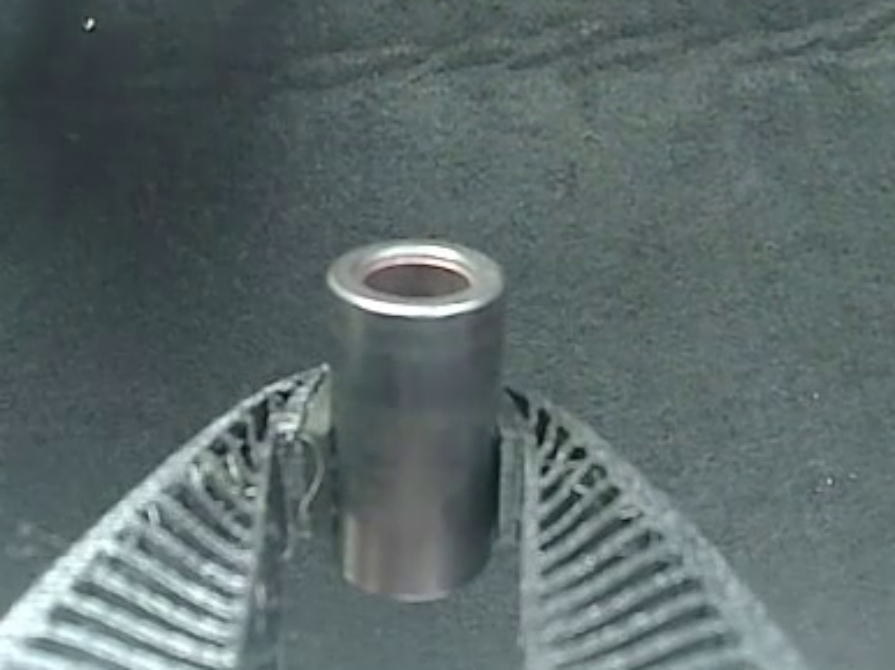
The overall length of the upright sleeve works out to 41mm.
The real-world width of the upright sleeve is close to 18mm.
